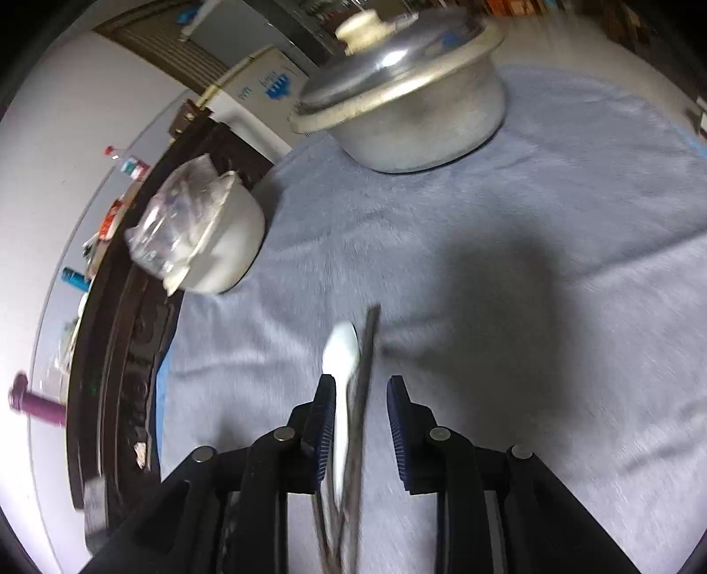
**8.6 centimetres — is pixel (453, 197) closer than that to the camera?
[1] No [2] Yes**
[1]

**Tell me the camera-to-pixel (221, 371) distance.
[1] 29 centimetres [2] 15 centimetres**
[1]

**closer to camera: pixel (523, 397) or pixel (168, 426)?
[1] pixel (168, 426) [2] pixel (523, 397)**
[2]

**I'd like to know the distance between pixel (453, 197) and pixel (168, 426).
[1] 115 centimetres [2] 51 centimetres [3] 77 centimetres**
[2]

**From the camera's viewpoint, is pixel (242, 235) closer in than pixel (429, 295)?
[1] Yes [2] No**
[2]

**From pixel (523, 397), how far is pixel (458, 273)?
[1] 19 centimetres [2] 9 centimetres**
[2]

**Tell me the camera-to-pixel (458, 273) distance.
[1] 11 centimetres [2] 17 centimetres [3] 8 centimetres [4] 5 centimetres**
[2]

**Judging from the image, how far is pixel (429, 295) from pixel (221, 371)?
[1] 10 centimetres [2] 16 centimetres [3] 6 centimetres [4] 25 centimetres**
[4]

